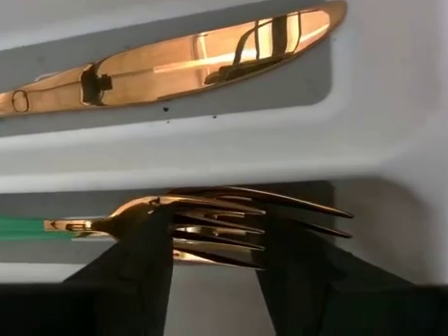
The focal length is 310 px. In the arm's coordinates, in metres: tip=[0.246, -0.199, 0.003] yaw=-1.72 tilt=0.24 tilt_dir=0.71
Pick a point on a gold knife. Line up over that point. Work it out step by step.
Gold knife: at (159, 60)
Spot straight below the gripper: (209, 217)
Offset right in the image ≈ -0.017 m
Offset up in the image ≈ 0.052 m
Image right, in the arm's axes = (cos(yaw), sin(yaw)) = (cos(-1.72), sin(-1.72)) = (-0.149, -0.989)
Image up, in the arm's axes = (-sin(yaw), cos(yaw)) = (0.989, -0.149)
Move = offset right * image right + offset up * image up = -0.017 * (-0.149, -0.989) + 0.052 * (0.989, -0.149) = (0.054, 0.009) m
New position = tip + move = (0.246, -0.199) + (0.054, 0.009) = (0.300, -0.190) m
Distance to move = sqrt(0.054^2 + 0.009^2) = 0.055 m
Lined up to begin with (within 0.02 m)? 0.055 >= 0.02, so no
